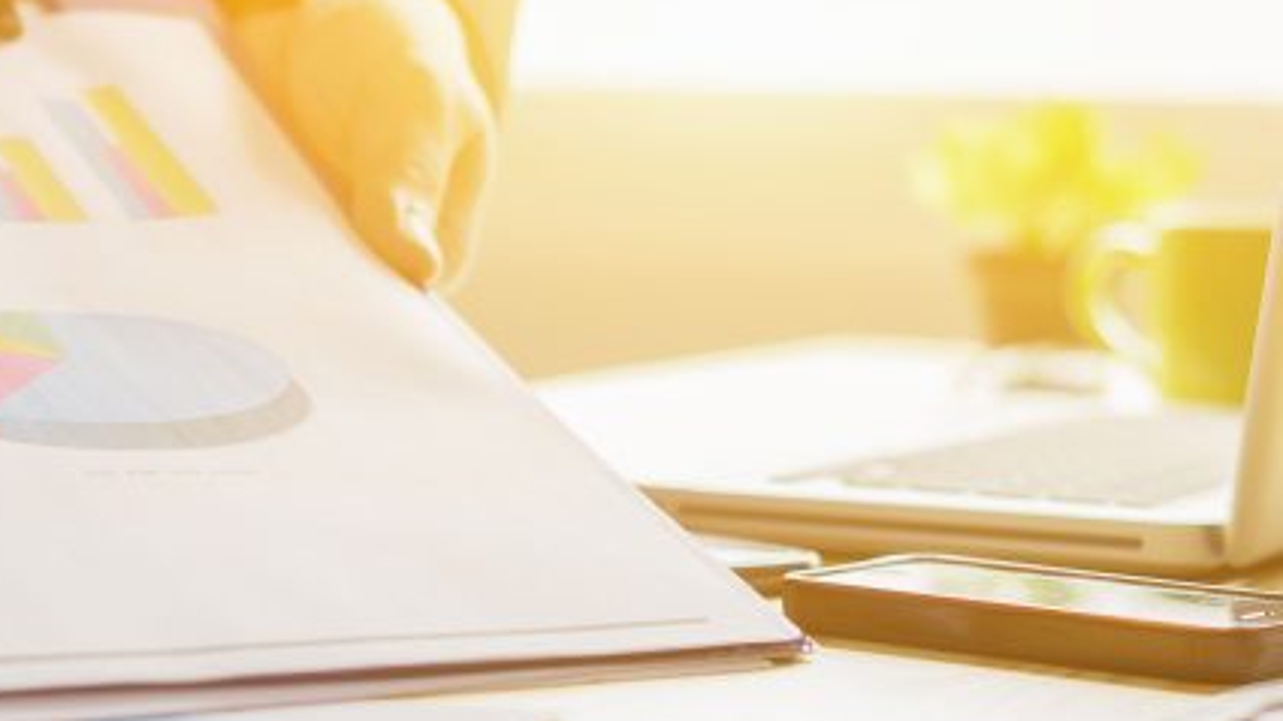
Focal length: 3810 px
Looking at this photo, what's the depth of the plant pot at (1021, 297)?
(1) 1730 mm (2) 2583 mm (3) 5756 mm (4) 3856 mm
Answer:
1
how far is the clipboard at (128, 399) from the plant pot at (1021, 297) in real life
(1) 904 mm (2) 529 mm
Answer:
1
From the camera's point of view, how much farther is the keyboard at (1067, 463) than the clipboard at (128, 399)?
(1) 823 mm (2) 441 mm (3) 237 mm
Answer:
3
